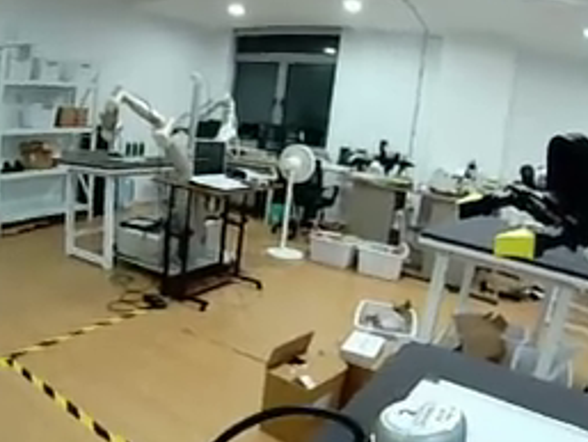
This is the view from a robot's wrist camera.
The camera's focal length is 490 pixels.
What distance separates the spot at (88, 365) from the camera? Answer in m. 2.00 m
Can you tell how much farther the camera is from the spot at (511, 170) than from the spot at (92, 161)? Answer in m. 1.28 m
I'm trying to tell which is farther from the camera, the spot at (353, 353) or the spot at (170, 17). The spot at (170, 17)
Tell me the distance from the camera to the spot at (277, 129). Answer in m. 6.10 m
